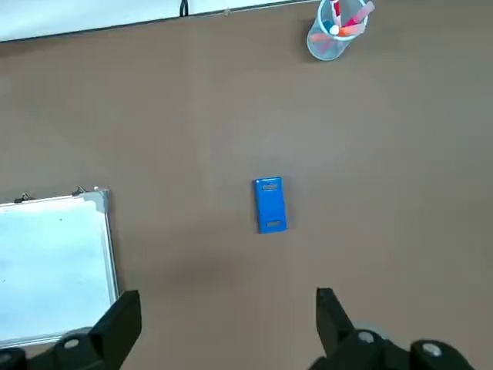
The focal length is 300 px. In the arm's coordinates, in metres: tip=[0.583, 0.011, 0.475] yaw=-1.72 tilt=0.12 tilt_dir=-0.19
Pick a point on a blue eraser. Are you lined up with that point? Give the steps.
Blue eraser: at (269, 196)
Spot straight below the gripper: (243, 214)
Offset right in the picture: about 0.052 m
Offset up in the picture: about 0.036 m
Picture right, in the arm's axes = (cos(yaw), sin(yaw)) = (cos(-1.72), sin(-1.72)) = (-0.149, -0.989)
Picture up, in the arm's axes = (-sin(yaw), cos(yaw)) = (0.989, -0.149)
Move = offset right * picture right + offset up * picture up = 0.052 * (-0.149, -0.989) + 0.036 * (0.989, -0.149) = (0.028, -0.057) m
Target = tip + move = (0.583, 0.011) + (0.028, -0.057) = (0.611, -0.046) m
Distance to move = sqrt(0.028^2 + (-0.057)^2) = 0.064 m
Lined up (within 0.02 m)? 0.064 >= 0.02, so no
